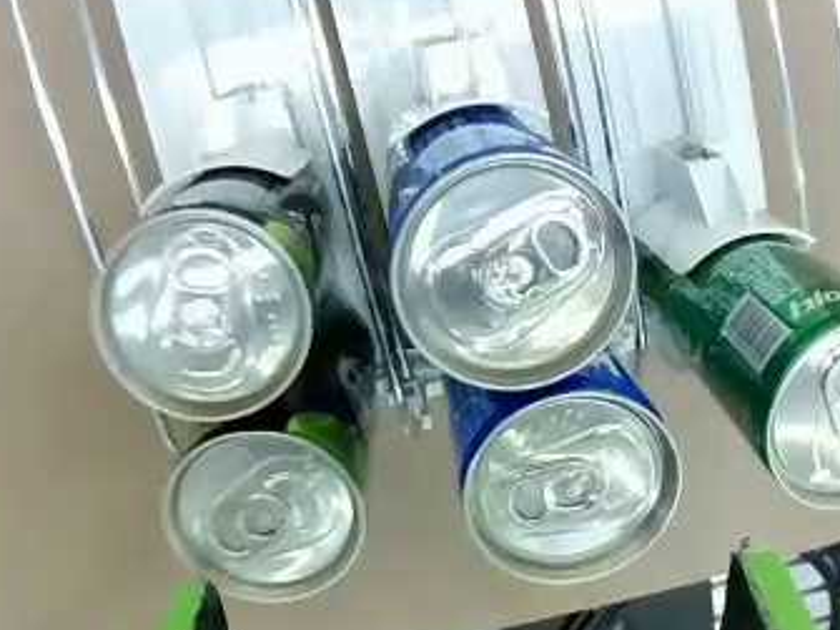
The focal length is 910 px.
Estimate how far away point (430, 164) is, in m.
0.211
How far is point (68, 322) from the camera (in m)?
0.338
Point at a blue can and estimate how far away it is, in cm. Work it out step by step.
Location: (567, 465)
Endpoints: (463, 488), (676, 453)
Span in the image = √((676 - 463)² + (488 - 453)²) = 216 px
True span ≈ 5.0 cm
Distance = focal length · true span / span in the image = 910 · 5.0 / 216 = 21.1 cm
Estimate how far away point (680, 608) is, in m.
0.557
